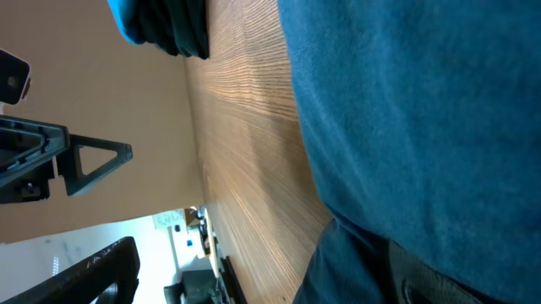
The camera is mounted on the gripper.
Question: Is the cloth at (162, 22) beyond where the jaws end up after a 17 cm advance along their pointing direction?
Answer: yes

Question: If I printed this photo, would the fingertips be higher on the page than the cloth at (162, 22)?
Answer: no

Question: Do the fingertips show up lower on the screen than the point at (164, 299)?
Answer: no

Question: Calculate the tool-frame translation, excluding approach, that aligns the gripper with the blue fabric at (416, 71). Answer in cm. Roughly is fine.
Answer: 4 to the right, then 6 up

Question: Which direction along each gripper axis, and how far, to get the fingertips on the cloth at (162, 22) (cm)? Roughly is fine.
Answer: 16 to the left, then 8 up, then 37 forward

